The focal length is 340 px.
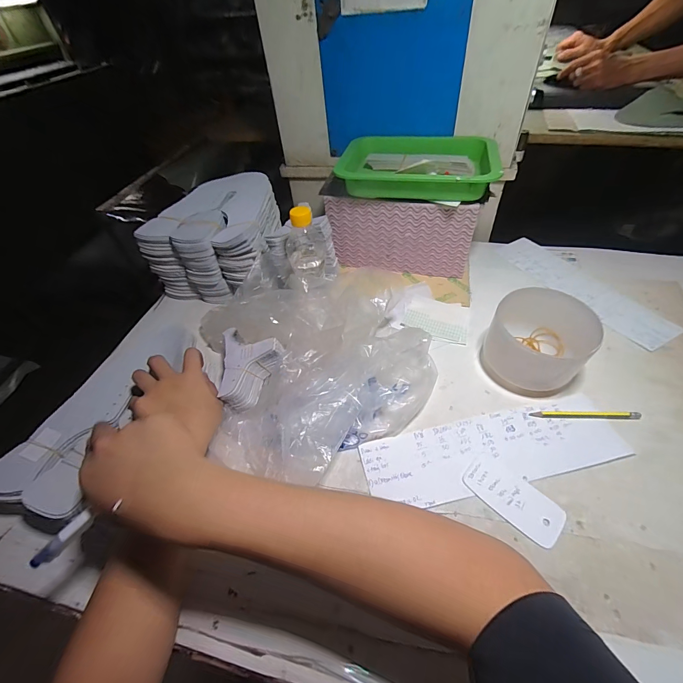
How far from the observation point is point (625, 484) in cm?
38.4

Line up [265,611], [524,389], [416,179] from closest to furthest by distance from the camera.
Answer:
[265,611], [524,389], [416,179]

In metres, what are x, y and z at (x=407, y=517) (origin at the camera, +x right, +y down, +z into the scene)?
(0.046, 0.121, 0.231)

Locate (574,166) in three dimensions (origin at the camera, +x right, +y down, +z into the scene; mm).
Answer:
(784, -590, 1132)

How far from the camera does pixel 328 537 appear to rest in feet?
0.74

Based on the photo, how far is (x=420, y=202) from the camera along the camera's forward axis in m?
0.55

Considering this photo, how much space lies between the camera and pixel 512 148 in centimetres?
62.0

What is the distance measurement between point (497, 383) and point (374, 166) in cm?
44.5

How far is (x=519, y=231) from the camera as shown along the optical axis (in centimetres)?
134.4

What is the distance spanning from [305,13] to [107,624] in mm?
842

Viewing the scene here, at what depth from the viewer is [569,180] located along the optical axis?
1.16m

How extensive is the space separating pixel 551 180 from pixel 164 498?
1.47m

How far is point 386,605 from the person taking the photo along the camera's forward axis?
0.699 feet

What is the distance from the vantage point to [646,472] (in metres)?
0.39

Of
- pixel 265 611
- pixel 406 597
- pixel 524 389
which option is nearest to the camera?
pixel 406 597

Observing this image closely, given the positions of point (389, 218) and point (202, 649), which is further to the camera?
point (389, 218)

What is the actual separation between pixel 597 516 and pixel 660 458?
0.12 metres

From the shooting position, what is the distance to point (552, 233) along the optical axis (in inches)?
50.37

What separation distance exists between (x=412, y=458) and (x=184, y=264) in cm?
49.6

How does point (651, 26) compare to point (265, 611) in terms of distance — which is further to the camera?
point (651, 26)

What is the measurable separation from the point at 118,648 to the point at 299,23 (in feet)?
2.81

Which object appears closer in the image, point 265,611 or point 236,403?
point 265,611

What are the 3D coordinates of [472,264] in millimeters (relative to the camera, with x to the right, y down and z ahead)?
(263, -154, 674)
